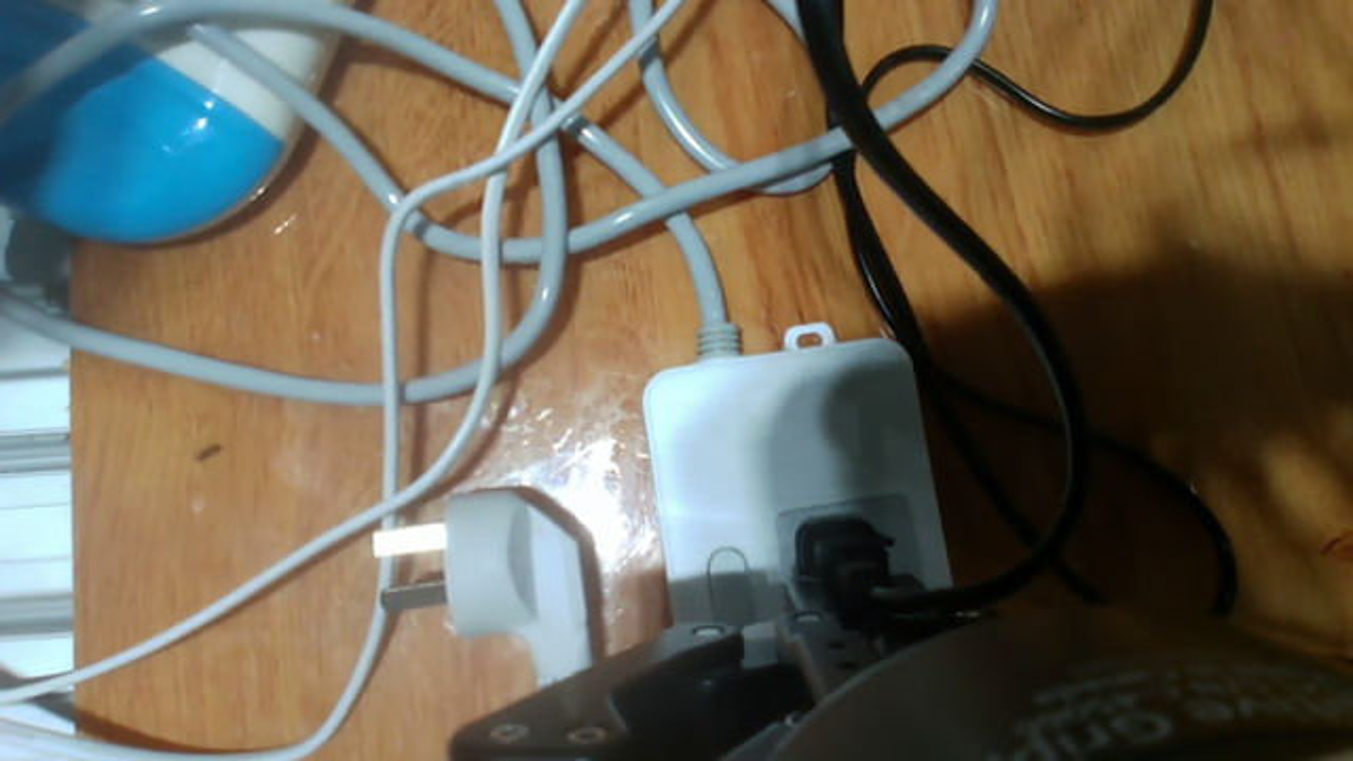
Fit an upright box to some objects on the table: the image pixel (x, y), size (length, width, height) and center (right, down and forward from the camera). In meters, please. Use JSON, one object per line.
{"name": "white power plug", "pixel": [510, 569], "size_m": [0.061, 0.038, 0.034], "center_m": [-0.046, 0.049, 0.248]}

